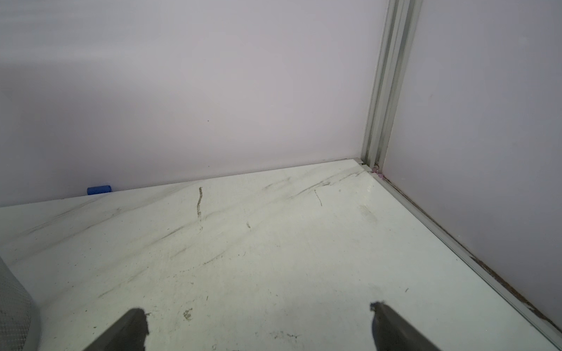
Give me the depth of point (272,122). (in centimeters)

42 cm

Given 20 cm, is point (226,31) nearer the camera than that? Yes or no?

No

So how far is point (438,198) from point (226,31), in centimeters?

38 cm

